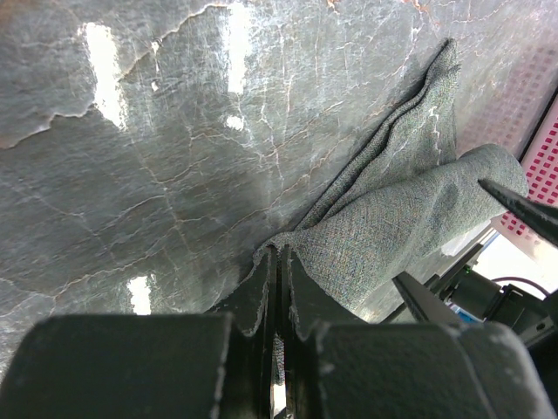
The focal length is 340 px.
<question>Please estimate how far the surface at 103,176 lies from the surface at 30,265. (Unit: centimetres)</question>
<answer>3.0 cm</answer>
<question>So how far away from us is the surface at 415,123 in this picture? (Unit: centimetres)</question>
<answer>19.4 cm</answer>
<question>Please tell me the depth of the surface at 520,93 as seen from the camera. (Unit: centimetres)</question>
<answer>34.2 cm</answer>
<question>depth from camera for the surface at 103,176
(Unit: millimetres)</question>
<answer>91 mm</answer>
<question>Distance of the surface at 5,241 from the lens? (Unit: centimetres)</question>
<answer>8.2 cm</answer>
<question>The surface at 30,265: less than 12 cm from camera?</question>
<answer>Yes</answer>
